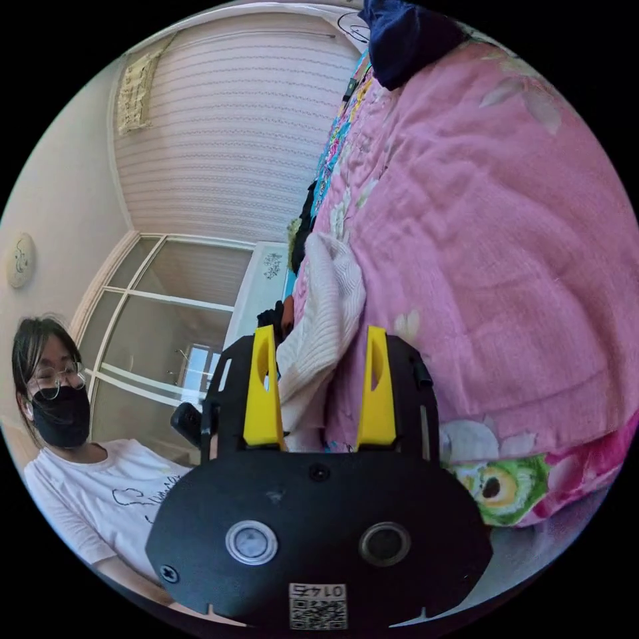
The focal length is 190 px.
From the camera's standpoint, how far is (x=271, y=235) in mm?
2106

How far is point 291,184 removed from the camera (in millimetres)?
1558

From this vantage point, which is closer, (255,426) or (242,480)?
(242,480)

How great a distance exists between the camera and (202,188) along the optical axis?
147.6 centimetres

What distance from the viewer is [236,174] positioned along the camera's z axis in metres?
1.412

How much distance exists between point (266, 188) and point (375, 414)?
7.116 ft

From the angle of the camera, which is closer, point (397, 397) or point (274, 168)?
point (397, 397)

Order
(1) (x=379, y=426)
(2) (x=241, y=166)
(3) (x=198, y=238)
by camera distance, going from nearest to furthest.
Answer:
(1) (x=379, y=426), (2) (x=241, y=166), (3) (x=198, y=238)

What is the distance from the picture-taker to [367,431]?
0.060 m

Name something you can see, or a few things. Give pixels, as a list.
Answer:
- sweater (326, 319)
- person (73, 439)
- quilt (499, 233)

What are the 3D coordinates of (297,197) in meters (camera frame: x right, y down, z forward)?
(-0.228, -1.338, 1.678)

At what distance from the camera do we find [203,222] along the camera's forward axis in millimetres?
1842

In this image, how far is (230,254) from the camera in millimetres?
2104

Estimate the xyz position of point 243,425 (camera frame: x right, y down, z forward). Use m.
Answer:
(-0.028, 0.038, 0.061)

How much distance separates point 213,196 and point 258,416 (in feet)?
7.861

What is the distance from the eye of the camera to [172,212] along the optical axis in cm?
163.5

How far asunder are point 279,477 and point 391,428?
0.140 ft

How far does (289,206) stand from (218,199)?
2.700 feet
